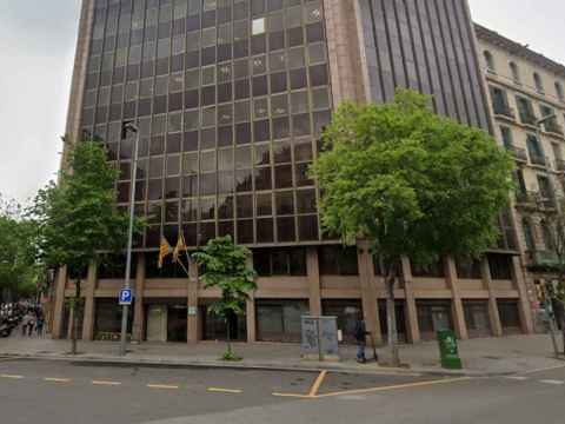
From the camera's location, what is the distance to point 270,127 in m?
27.1

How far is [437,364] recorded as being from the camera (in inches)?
648

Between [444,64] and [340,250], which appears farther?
[444,64]

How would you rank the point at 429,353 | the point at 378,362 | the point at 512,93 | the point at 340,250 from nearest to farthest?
the point at 378,362 → the point at 429,353 → the point at 340,250 → the point at 512,93

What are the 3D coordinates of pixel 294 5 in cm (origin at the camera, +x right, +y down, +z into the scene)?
(92, -1620, 2936)

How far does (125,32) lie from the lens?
33.5 meters

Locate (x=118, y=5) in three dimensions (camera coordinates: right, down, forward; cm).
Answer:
(-1562, -1960, 3460)

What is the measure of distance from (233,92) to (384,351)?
2095cm

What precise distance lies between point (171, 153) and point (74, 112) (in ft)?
37.5

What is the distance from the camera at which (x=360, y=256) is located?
79.0 feet

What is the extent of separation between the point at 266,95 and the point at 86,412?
77.9 feet

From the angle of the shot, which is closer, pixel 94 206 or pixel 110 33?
pixel 94 206

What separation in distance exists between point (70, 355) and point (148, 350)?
4.15 metres

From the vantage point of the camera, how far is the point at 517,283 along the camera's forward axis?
3063 cm

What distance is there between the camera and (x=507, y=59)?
1510 inches

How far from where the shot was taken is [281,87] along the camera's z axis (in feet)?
91.1

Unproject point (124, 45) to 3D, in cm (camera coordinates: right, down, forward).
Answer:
(-1441, -1512, 3313)

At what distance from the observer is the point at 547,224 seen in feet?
103

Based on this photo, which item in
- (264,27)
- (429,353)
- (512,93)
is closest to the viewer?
(429,353)

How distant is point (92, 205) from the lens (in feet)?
67.7

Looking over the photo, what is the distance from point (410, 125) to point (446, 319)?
16559 mm

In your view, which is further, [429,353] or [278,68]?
[278,68]

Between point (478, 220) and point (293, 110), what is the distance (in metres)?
15.0
